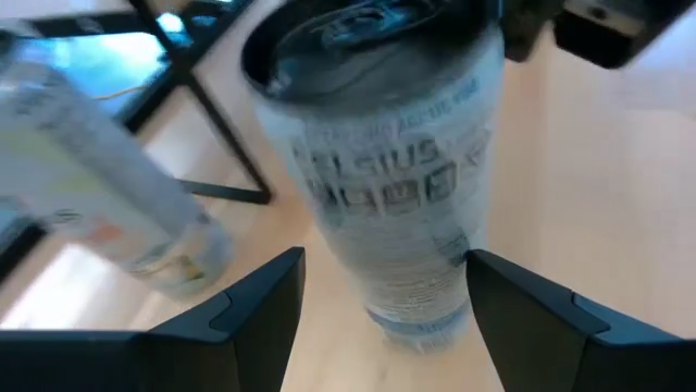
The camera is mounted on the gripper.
Using the camera on my hand, how far up or down is the black metal bar seen at (182,64) from where I point in inches? Round it. Answer in a sentence.
Answer: Move 2 inches up.
Estimate depth: the black metal bar seen at (182,64). (in inches) Round it. Tell me briefly.
Answer: About 7 inches from the camera.
Which side of the fingers is the can seen at (81,178) on, and how far over in inches? Round it. Tell me briefly.
Answer: Looks like 5 inches to the left.
Measure the sideways offset of the black metal bar seen at (182,64) from the jaws. (in inches) Round it. Tell me briefly.
Answer: Around 4 inches to the left.
Along the gripper's pointing direction, how far is the fingertip plane from the can seen at (81,178) in inches? Round it. Tell me briefly.
Answer: 2 inches forward.
